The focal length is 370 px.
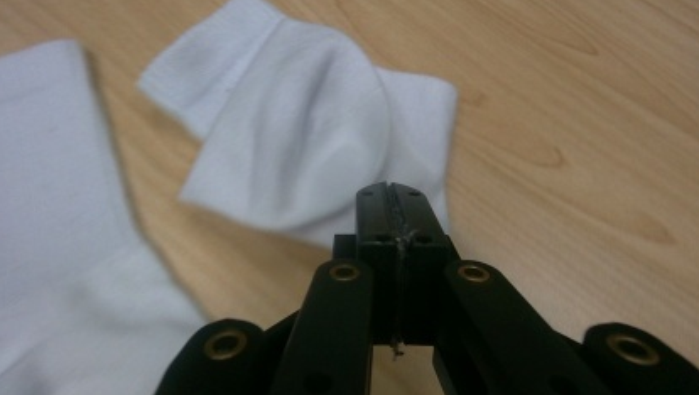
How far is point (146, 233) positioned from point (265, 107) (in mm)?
64

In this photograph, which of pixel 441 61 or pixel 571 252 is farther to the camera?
pixel 441 61

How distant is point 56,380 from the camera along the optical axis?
0.112 m

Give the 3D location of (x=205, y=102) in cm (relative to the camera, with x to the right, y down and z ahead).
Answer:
(-5.9, -3.9, 15.1)

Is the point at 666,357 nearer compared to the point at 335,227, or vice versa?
the point at 666,357

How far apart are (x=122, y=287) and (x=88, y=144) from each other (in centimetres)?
5.9

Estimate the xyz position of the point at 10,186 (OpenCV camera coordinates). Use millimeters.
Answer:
(-123, -4, 133)

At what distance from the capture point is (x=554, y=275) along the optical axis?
0.452ft

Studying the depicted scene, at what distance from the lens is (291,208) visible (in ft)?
0.396

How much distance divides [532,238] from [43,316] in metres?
0.174

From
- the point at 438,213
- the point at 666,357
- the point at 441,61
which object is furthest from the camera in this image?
the point at 441,61

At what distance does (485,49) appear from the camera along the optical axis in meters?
0.172

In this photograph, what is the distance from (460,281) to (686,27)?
0.702 feet

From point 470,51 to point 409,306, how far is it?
5.41 inches

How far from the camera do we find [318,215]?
0.387ft

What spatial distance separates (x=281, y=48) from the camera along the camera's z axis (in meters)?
0.152

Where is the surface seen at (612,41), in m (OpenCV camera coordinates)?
(0.129, -0.077, 0.179)

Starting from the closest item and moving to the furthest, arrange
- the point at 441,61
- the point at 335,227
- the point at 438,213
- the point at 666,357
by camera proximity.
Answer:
the point at 666,357, the point at 335,227, the point at 438,213, the point at 441,61

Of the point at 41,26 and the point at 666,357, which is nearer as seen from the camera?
the point at 666,357

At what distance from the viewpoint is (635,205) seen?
0.492 feet

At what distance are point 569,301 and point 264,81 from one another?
14.3 cm

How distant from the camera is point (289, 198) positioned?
11.8 centimetres

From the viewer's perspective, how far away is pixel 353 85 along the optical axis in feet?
0.452
